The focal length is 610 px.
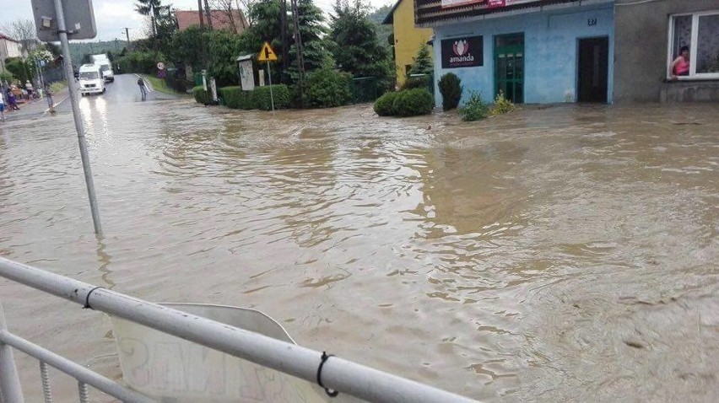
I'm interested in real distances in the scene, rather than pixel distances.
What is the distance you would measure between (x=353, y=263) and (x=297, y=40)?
23.8 metres

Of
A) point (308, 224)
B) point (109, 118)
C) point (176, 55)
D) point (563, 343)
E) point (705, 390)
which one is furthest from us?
point (176, 55)

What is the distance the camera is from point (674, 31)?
17.2 meters

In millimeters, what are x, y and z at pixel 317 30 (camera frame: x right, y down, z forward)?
(-2059, -8425, 29969)

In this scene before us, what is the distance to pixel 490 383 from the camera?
366 cm

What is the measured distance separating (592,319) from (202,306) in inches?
117

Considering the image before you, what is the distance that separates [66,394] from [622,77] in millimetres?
18006

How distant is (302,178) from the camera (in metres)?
10.6

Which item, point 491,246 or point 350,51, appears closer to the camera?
point 491,246

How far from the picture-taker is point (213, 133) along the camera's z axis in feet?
65.9

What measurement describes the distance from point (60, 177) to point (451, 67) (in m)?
14.9

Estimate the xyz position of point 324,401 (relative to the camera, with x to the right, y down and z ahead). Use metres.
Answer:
(-0.10, 0.55, 1.67)

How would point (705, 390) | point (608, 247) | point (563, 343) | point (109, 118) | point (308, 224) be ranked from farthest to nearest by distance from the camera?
point (109, 118) → point (308, 224) → point (608, 247) → point (563, 343) → point (705, 390)

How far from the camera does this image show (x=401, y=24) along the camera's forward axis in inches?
1383

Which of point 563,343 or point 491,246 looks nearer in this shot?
point 563,343

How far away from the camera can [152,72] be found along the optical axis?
77.8 metres

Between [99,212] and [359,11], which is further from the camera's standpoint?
[359,11]

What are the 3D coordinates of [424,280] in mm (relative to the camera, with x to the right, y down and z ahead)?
(572, 690, 5316)

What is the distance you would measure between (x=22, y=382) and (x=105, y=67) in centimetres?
7381

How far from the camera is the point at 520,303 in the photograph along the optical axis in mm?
4691

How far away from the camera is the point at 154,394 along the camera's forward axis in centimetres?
209

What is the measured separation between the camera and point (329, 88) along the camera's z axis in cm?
2875

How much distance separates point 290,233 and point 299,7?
25.1m
